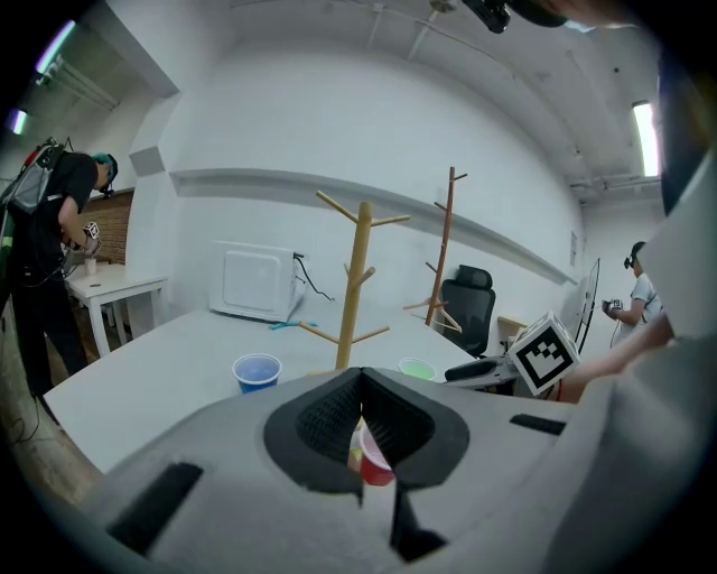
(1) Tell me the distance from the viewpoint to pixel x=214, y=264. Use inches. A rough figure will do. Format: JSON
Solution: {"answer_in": 18}
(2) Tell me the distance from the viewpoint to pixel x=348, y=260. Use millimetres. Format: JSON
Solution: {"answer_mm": 1127}
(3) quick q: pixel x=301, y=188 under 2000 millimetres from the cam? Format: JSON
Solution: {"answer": true}
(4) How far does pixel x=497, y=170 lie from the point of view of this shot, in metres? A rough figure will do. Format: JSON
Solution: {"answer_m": 1.10}
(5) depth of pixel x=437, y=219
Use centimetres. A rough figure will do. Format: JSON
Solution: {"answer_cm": 120}
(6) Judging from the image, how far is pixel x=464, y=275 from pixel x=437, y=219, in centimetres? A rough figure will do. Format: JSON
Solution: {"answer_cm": 49}
